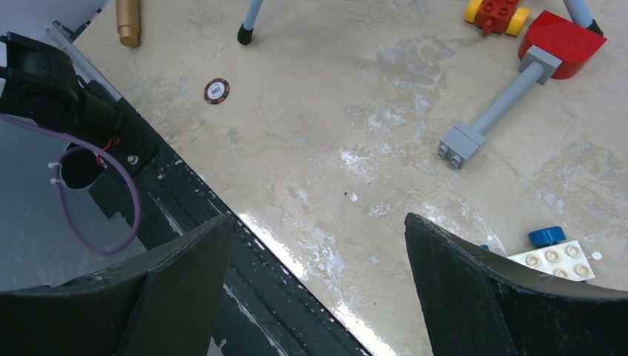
### So how far away from us is point (502, 305) in this picture? [metres] Digits only.
0.069

### What's the depth to point (171, 23)? [metres] Digits only.
0.511

### Depth check: which is nearer the camera, point (224, 133) or point (71, 50)?
point (224, 133)

### What's the as-the-crow-flies distance from point (224, 133) to point (421, 188)? [metres] Digits only.
0.261

### If I'm looking through this camera, how far away is point (421, 188)? [metres] Digits only.
0.340

### How far is point (538, 104) from where the picture was taken? [metres] Digits only.
0.330

